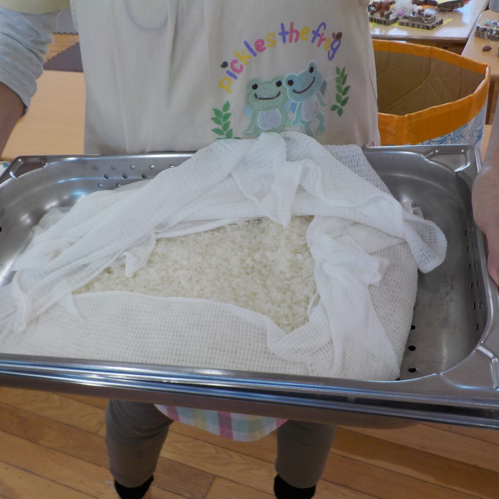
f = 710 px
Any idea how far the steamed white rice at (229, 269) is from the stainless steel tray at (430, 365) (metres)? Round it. Close to 0.21 metres.
